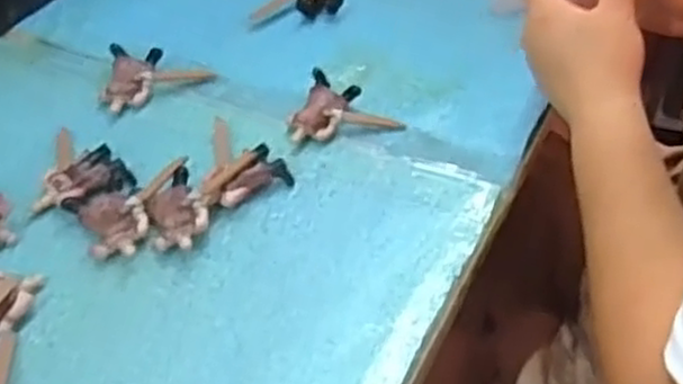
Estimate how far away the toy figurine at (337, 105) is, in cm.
59.0
